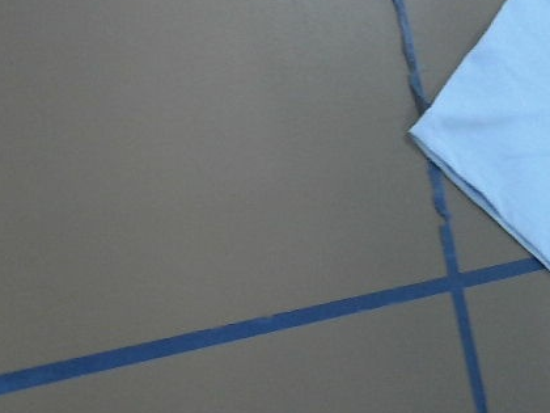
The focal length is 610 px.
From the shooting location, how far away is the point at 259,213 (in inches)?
14.71

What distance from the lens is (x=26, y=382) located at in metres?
0.317

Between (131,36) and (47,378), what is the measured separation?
0.200 meters

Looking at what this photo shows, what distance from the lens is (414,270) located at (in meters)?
0.405

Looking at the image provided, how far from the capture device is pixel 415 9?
437 millimetres

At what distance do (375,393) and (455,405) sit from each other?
0.057 m

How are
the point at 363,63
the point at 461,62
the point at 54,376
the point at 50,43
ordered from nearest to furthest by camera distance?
the point at 54,376 < the point at 50,43 < the point at 363,63 < the point at 461,62

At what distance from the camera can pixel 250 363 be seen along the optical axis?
0.359 metres

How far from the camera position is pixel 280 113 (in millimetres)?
388

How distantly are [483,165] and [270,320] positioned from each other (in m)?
0.189

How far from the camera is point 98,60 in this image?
352 mm

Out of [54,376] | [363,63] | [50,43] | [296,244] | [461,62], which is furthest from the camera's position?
[461,62]

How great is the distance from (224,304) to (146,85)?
13.8 cm

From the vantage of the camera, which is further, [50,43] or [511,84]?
[511,84]

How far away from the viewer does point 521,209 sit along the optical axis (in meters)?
0.438

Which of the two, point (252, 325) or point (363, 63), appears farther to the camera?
point (363, 63)

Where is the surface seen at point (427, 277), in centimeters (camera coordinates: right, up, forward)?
(10.0, -4.6, 40.8)

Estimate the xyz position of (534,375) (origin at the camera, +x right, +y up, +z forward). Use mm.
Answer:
(175, -113, 425)

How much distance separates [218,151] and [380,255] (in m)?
0.124

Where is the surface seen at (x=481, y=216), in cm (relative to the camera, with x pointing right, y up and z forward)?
(14.2, -0.7, 42.9)

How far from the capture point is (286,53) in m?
0.395

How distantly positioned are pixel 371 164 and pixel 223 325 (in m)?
0.143

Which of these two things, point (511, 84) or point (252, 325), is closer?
point (252, 325)
